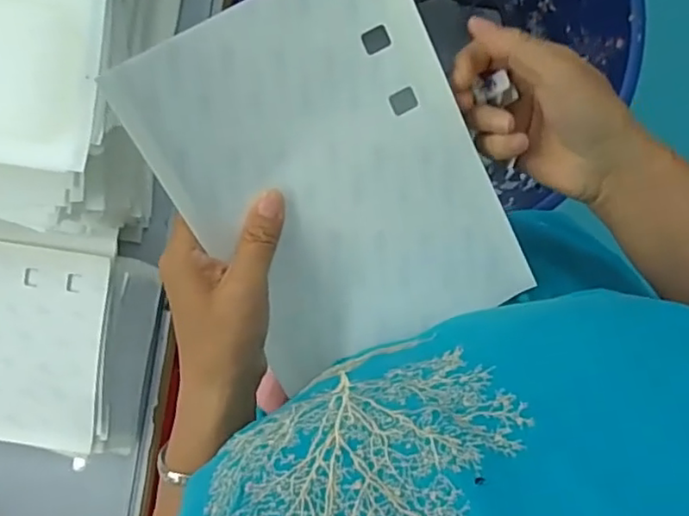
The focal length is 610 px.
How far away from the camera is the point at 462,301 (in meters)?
0.38

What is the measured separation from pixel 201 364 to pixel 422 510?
14.9 centimetres

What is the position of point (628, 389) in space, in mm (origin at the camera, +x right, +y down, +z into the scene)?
(107, 49, 232)

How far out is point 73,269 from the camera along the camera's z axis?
0.51 m

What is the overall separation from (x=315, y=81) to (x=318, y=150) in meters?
0.04

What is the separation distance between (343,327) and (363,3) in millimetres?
186

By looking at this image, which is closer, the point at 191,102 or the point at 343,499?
the point at 343,499

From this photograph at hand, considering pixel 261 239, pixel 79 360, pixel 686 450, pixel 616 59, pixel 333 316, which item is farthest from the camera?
pixel 616 59

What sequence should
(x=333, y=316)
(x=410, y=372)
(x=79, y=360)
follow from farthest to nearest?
(x=79, y=360)
(x=333, y=316)
(x=410, y=372)

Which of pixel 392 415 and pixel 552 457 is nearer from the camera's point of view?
pixel 552 457

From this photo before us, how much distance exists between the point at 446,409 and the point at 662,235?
0.582 feet

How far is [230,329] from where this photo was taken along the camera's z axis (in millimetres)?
327

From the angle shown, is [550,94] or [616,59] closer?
[550,94]

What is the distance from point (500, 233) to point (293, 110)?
0.14 meters

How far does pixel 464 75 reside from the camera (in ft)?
1.14

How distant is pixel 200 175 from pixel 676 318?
240 mm

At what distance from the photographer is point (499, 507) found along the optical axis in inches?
8.46

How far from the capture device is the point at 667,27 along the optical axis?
4.528 feet

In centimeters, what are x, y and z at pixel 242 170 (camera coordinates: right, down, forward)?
(-5.7, -4.9, 34.2)

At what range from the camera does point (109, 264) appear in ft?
1.68

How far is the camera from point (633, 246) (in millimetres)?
357

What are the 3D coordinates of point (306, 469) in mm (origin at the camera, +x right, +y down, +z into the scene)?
(-15, 87, 256)

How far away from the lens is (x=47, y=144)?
380 mm
